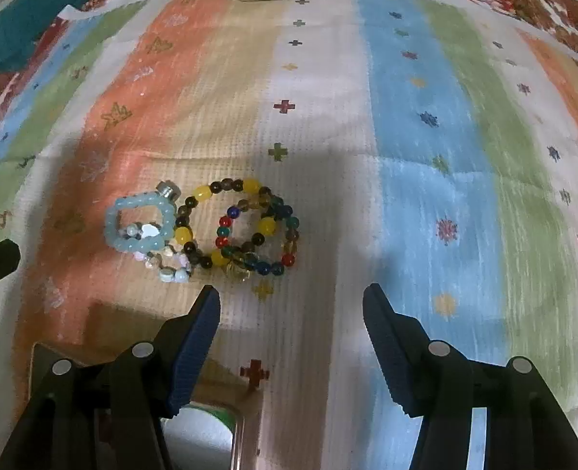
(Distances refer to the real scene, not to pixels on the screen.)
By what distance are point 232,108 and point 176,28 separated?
215 mm

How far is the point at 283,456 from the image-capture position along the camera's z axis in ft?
0.514

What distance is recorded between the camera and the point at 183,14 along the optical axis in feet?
1.126

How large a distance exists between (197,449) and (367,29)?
1.551 ft

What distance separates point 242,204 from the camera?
0.227m

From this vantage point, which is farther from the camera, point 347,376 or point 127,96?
point 127,96

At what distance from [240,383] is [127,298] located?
10.6cm

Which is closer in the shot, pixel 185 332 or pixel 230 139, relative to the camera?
pixel 185 332

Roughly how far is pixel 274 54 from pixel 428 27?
242mm

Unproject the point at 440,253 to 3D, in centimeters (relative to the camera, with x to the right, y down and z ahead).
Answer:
(11.4, 1.5, 20.4)

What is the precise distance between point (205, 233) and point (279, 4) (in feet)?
1.172

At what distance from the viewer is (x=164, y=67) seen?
295 mm

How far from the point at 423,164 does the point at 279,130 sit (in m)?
0.128

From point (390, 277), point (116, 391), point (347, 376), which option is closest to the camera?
point (116, 391)

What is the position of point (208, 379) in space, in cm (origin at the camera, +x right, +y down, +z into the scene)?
(-5.5, 9.9, 18.2)

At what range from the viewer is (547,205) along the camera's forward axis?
215mm

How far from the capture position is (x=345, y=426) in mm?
161

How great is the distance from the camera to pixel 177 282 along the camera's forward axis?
0.206 meters

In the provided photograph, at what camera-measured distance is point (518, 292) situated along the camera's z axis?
0.189m

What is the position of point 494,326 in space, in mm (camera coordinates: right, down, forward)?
(156, 72, 181)

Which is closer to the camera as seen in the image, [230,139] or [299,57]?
[230,139]

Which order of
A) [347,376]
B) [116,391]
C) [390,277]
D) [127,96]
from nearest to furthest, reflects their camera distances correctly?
1. [116,391]
2. [347,376]
3. [390,277]
4. [127,96]

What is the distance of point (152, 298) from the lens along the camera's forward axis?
202mm
